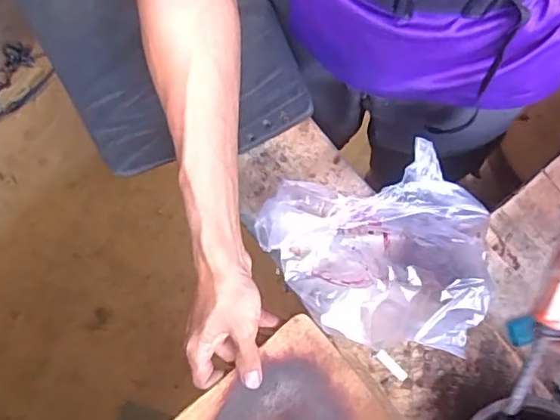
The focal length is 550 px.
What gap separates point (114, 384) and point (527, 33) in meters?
1.24

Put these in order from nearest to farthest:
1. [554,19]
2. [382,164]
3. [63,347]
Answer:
1. [554,19]
2. [382,164]
3. [63,347]

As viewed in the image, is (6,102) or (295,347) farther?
(6,102)

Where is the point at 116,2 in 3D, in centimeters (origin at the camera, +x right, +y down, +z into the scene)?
(-16.8, -21.3, 57.1)

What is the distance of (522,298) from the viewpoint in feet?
1.76

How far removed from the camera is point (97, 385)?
134.4 cm

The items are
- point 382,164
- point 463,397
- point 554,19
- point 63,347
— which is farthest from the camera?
point 63,347

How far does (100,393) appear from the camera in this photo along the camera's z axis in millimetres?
1341

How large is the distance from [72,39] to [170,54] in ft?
0.63

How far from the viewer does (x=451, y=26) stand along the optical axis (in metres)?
0.45

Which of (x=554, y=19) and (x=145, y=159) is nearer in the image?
(x=554, y=19)

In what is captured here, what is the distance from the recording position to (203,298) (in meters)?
0.48

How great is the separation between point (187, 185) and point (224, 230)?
5.0 centimetres

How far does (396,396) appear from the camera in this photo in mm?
497

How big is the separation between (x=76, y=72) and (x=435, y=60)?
0.35 m

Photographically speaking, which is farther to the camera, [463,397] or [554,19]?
[463,397]

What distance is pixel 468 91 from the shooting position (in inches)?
21.66

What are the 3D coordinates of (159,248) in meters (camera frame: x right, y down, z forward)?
(-0.312, 0.099, 1.439)

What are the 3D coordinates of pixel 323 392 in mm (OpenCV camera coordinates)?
(41, 171, 514)

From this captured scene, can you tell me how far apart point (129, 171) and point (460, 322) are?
0.33m

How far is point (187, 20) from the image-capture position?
1.379 ft

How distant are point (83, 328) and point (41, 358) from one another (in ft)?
0.55

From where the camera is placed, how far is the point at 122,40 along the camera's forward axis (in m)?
0.57
